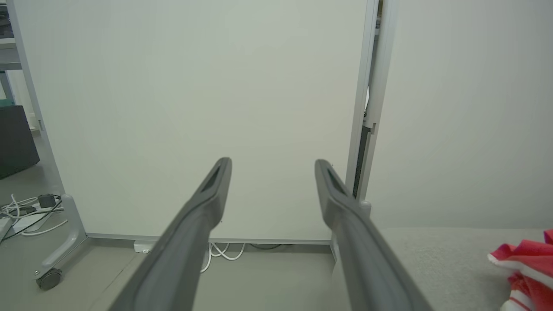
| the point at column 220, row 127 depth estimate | 62 centimeters |
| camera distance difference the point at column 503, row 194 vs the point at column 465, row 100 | 9 centimeters |
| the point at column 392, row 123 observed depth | 60 centimeters |
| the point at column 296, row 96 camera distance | 59 centimeters |
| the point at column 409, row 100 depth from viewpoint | 58 centimeters |
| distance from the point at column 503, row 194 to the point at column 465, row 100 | 37 centimeters |
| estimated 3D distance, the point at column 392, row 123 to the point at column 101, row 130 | 87 centimeters |
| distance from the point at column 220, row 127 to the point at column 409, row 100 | 54 centimeters |
